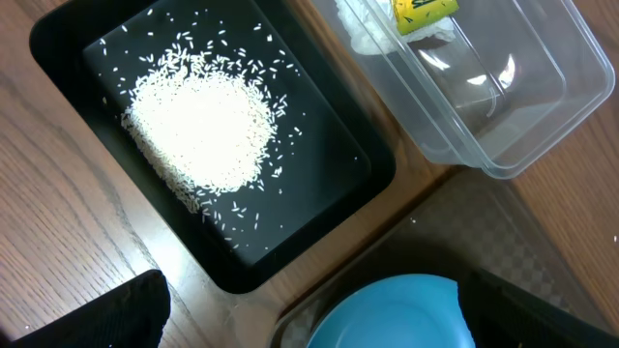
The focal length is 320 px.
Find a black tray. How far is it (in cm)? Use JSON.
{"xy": [340, 167], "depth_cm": 30.9}
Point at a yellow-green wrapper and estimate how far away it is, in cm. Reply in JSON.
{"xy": [411, 18], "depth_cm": 27.5}
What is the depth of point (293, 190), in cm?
30.1
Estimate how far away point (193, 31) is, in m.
0.29
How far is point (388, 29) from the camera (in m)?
0.22
